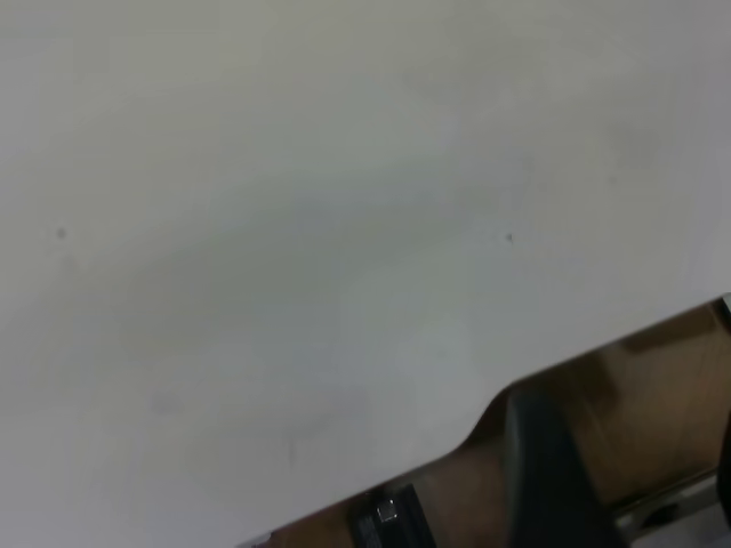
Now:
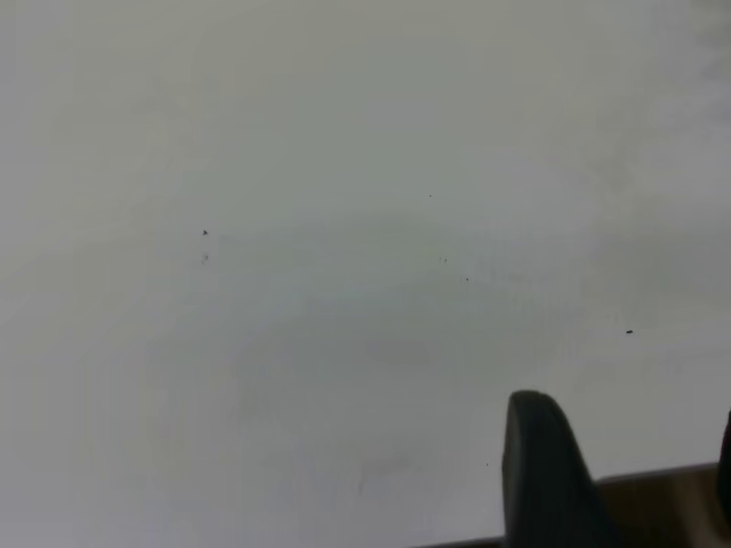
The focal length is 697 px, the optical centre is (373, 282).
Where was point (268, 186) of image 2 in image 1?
[117, 166]
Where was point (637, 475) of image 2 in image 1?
[544, 372]
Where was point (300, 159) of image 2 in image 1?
[144, 127]
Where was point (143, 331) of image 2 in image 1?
[28, 357]
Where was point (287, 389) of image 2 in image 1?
[197, 378]
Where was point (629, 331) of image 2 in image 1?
[513, 236]
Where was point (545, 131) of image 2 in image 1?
[393, 42]
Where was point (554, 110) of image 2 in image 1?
[397, 15]
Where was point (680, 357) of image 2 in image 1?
[563, 250]
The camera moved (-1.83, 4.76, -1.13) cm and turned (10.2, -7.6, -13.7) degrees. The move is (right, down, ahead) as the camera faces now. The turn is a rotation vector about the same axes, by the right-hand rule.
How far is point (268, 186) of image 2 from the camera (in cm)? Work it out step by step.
Same point in image 1: (117, 166)
Lens distortion: small
With the camera's turn undone = (117, 166) rotated by (-10.2, 7.6, 13.7) degrees = (239, 249)
Shift in y = 249 - 186 = 63 px
Pixels from centre = 249 - 282 = -33 px
Depth = (focal length × move down - pixels from centre × move ahead) / shift = (697 × 4.76 - (-33) × (-1.13)) / 63 = (3317.72 - 37.29) / 63 = 3280.43 / 63 = 52.1 cm
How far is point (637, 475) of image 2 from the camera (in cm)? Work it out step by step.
Same point in image 1: (544, 372)
Lens distortion: small
With the camera's turn undone = (544, 372) rotated by (-10.2, 7.6, 13.7) degrees = (611, 562)
Shift in y = 562 - 475 = 87 px
Pixels from centre = 562 - 282 = 280 px
Depth = (focal length × move down - pixels from centre × move ahead) / shift = (697 × 4.76 - 280 × (-1.13)) / 87 = (3317.72 - (-316.4)) / 87 = 3634.12 / 87 = 41.8 cm
